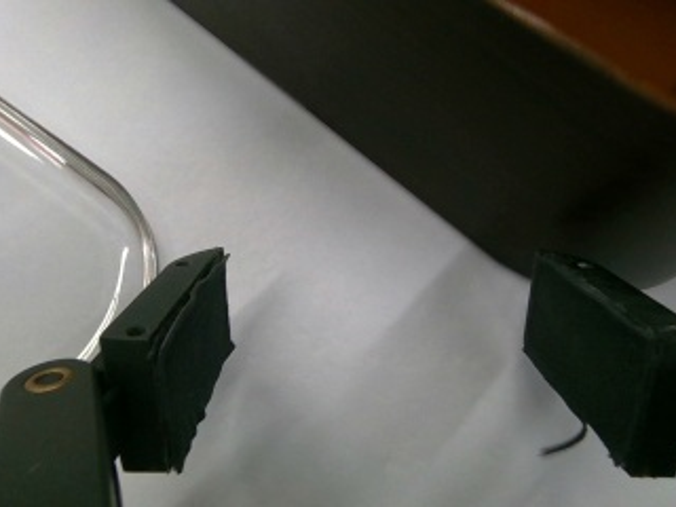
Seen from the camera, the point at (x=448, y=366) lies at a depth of 4.4 inches.
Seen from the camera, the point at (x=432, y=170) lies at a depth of 4.5 inches.
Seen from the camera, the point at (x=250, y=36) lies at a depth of 5.2 inches.
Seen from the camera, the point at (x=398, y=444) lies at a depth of 4.1 inches.
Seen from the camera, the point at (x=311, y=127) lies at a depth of 5.4 inches.
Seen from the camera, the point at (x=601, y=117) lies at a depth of 2.8 inches.
